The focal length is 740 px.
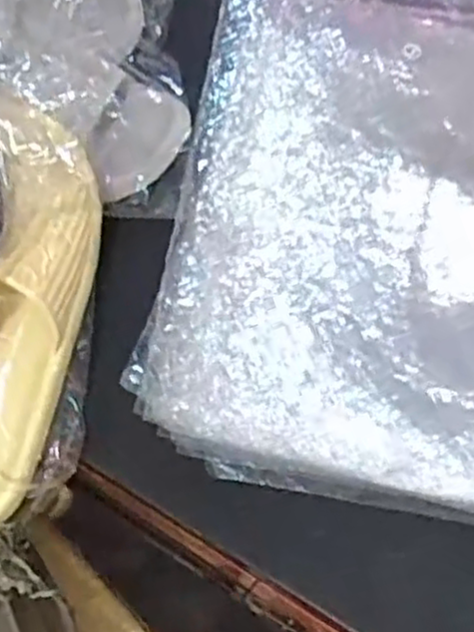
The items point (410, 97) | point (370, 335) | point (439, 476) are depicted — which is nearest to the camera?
point (439, 476)

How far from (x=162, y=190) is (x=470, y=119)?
240mm

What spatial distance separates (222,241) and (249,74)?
5.88 inches

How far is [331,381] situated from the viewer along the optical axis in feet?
1.52

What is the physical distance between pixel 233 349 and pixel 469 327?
0.524 feet

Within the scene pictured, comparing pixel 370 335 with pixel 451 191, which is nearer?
pixel 370 335

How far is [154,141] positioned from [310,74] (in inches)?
5.00

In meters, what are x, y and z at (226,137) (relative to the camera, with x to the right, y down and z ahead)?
(-0.011, -0.121, 0.551)

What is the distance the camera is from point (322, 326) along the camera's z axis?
0.48m

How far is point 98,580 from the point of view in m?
0.66

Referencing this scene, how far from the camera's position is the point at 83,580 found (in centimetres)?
65.6

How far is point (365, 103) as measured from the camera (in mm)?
592

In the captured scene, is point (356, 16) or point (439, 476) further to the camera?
point (356, 16)

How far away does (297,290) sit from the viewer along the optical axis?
49.3cm

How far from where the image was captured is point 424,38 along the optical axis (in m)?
0.63

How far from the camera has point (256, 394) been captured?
44.1 cm

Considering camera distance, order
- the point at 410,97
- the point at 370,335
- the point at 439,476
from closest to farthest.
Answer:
the point at 439,476
the point at 370,335
the point at 410,97

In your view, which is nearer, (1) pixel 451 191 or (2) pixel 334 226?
(2) pixel 334 226

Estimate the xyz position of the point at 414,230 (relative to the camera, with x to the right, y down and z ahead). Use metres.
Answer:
(0.117, -0.054, 0.552)

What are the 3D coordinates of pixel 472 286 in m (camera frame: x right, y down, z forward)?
(0.152, -0.015, 0.536)

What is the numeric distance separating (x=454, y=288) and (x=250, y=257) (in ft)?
0.46

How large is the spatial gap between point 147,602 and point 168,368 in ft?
2.55

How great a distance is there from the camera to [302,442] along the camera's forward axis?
434 millimetres
